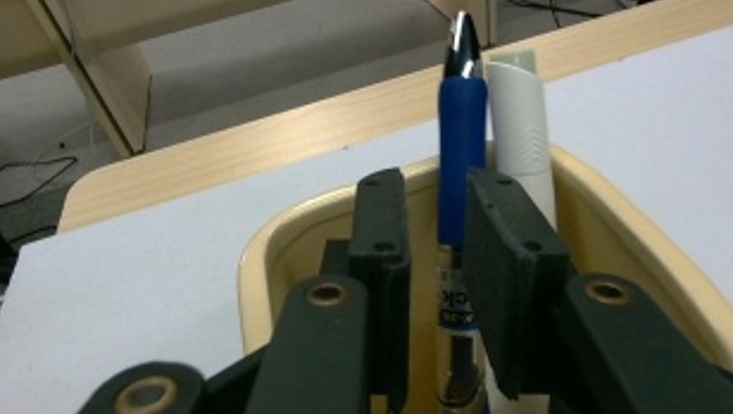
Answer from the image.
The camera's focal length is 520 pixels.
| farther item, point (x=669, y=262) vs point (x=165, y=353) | point (x=165, y=353) |
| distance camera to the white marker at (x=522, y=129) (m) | 0.10 |
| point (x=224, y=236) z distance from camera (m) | 0.29 |
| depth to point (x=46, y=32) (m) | 1.34 |
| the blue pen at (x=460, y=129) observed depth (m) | 0.10 |
